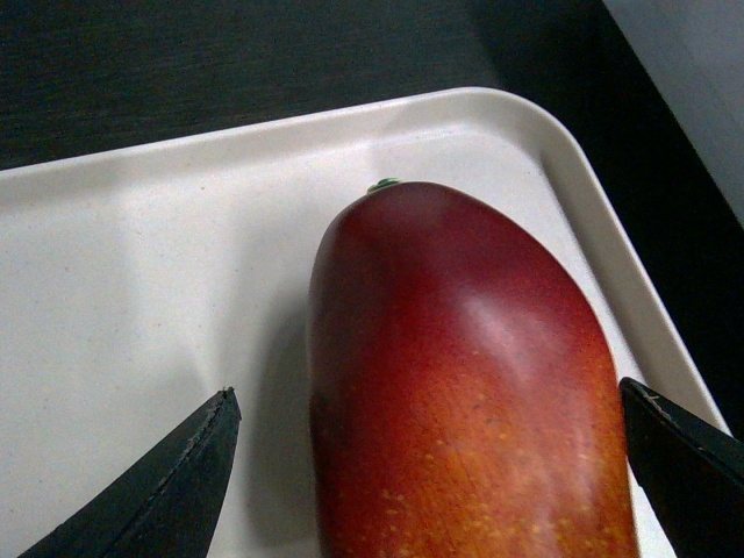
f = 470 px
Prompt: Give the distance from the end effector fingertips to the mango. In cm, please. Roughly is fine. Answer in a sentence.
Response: The gap between the jaw tips and the mango is about 3 cm.

